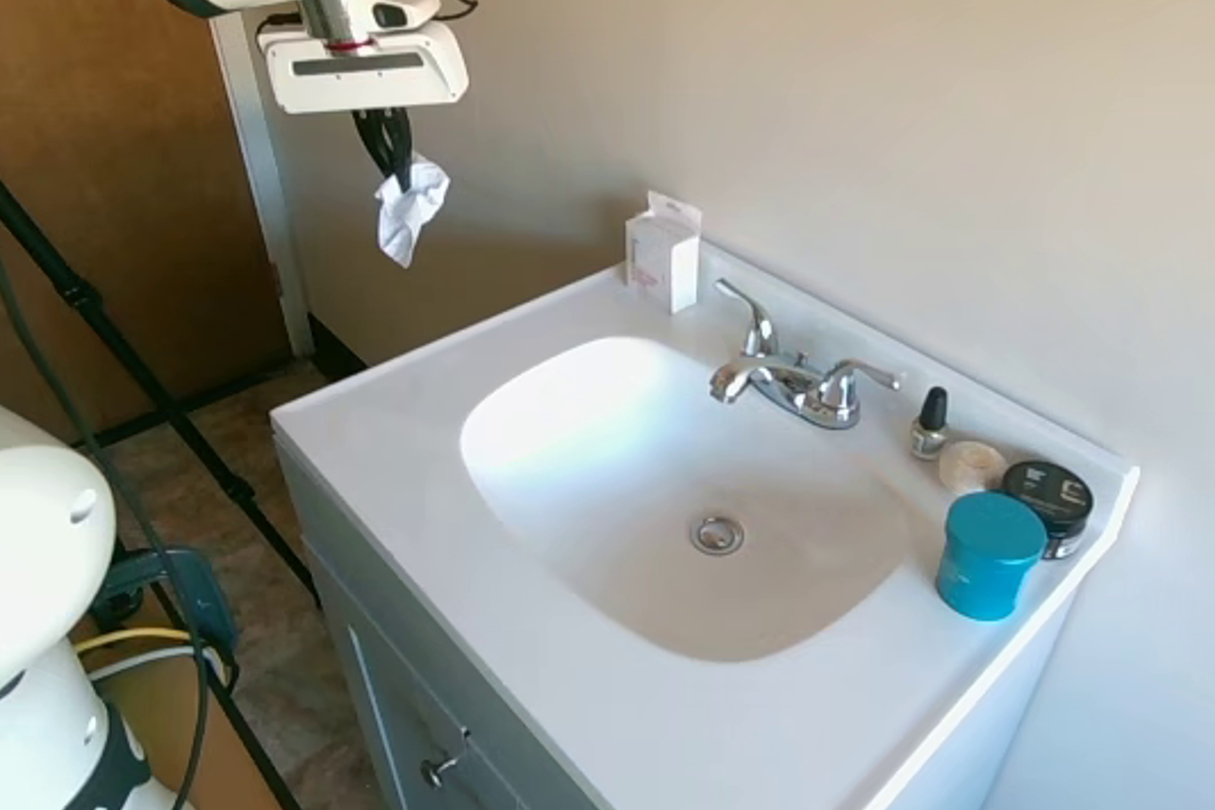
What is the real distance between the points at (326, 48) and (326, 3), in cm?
5.7
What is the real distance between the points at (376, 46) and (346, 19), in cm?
4.0
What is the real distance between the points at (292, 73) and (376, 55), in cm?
9.5
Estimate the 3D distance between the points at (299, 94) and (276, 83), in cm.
2.4
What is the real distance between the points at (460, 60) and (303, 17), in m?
0.147
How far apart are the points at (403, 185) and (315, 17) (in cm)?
19.3
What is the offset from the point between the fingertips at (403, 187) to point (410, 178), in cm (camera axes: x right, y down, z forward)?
0.8, -0.9, -0.3
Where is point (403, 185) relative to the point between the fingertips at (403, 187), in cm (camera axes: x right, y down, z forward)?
0.4, 0.0, -1.4
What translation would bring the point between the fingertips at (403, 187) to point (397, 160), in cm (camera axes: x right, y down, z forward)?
0.2, -2.4, -3.1
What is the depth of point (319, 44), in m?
0.874
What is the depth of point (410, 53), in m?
0.870
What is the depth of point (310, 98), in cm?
90.9
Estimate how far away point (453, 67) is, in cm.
87.7
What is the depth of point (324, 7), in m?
0.825
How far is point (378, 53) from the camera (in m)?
0.874
